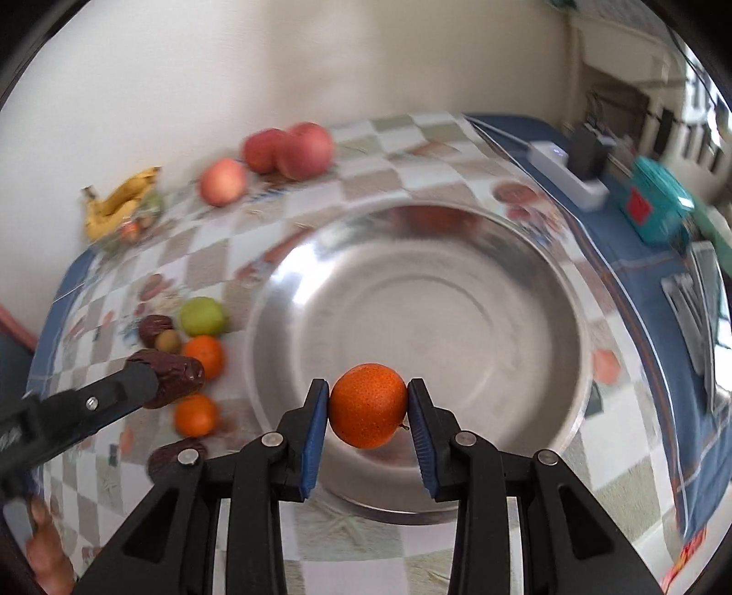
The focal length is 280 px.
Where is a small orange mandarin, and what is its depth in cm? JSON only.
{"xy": [368, 405], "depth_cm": 10.5}
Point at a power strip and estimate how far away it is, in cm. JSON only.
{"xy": [567, 172], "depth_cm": 23.6}
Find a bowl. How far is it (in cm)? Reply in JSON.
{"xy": [435, 311], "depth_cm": 20.5}
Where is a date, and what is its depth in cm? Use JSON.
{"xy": [181, 378], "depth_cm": 9.3}
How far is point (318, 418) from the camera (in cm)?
9.0
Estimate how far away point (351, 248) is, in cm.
23.3
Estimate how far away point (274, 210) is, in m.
0.298
